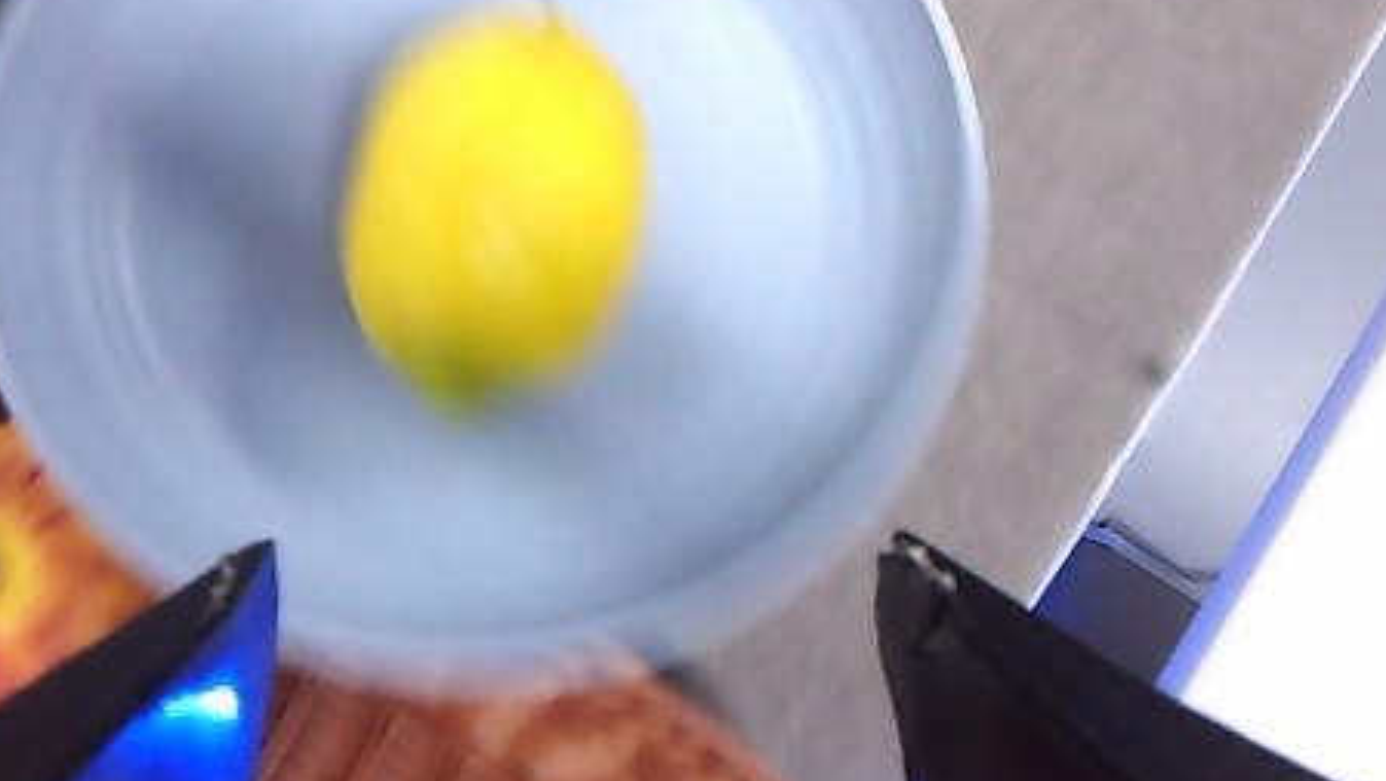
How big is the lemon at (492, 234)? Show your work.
Real size: about 7.3 cm
Edges: (492, 10), (492, 396)
Size in pixels = 396 - 10 = 386 px
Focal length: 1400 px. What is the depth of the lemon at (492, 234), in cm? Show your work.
Depth = focal length * real size / size in pixels = 1400 * 7.3 / 386 = 26.5 cm
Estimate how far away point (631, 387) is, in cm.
28.1
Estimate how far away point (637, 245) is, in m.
0.27
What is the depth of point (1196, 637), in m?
0.36
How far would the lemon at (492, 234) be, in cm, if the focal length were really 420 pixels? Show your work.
Depth = focal length * real size / size in pixels = 420 * 7.3 / 386 = 7.9 cm
